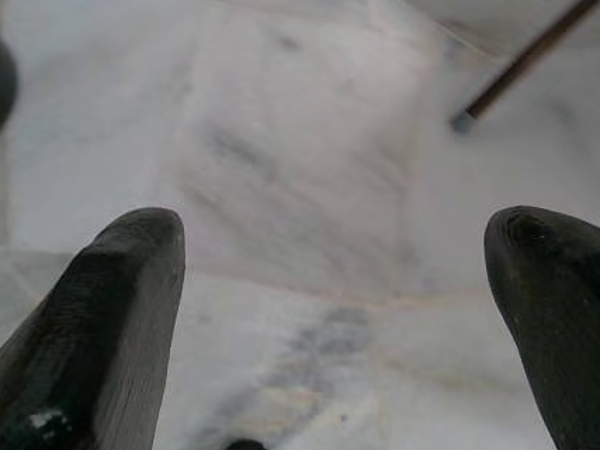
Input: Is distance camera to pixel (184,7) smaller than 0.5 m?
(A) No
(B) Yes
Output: A
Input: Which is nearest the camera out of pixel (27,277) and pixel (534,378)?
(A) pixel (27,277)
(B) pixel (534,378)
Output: B
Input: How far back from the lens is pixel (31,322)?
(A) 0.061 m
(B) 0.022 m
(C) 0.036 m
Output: A
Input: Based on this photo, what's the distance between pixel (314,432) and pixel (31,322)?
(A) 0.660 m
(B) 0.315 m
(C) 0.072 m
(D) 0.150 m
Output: A
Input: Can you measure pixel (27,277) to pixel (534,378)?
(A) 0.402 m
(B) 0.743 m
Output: B
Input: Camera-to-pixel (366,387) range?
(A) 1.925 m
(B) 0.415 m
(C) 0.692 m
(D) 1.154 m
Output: C
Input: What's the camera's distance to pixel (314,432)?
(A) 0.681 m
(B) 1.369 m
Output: A
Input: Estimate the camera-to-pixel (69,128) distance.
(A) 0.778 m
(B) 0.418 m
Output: A
